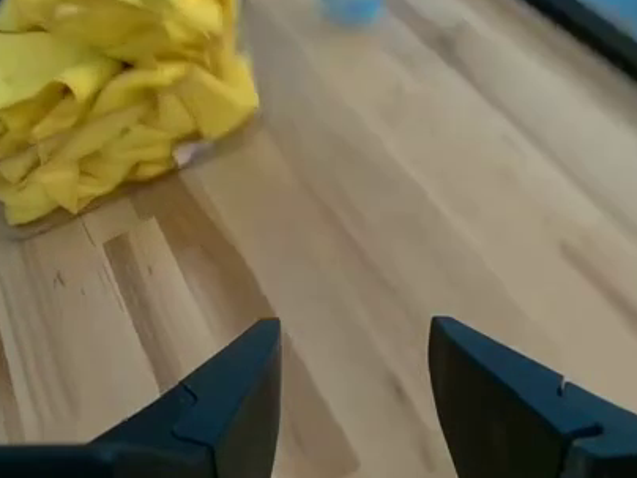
**From this vantage point, how far off is pixel (x=67, y=308)? No need to be exact. Answer in a sentence.**
Relative to the camera, pixel (x=67, y=308) sits at a depth of 14 in.

**Any idea how far pixel (x=128, y=136) is from pixel (x=283, y=155)? No need to be exact. Tell me briefly.**
Pixel (x=128, y=136) and pixel (x=283, y=155) sit about 5 in from each other.

**Of pixel (x=21, y=311) and pixel (x=541, y=2), which one is farther from the camera? Answer in a sentence.**
Of pixel (x=541, y=2) and pixel (x=21, y=311), the one sitting further away is pixel (x=541, y=2).

**Say the depth of pixel (x=126, y=38). No need to be exact. Tell me briefly.**
Looking through the camera, pixel (x=126, y=38) is about 14 in away.

**I'd like to know which is nearer the camera: pixel (x=62, y=382) or pixel (x=283, y=155). Tell me briefly.**
Depth-wise, of pixel (x=62, y=382) and pixel (x=283, y=155), the nearer is pixel (x=62, y=382).

**Tell me the distance from the camera to pixel (x=128, y=136). No need to be exact. Answer in a sentence.**
Relative to the camera, pixel (x=128, y=136) sits at a depth of 15 in.

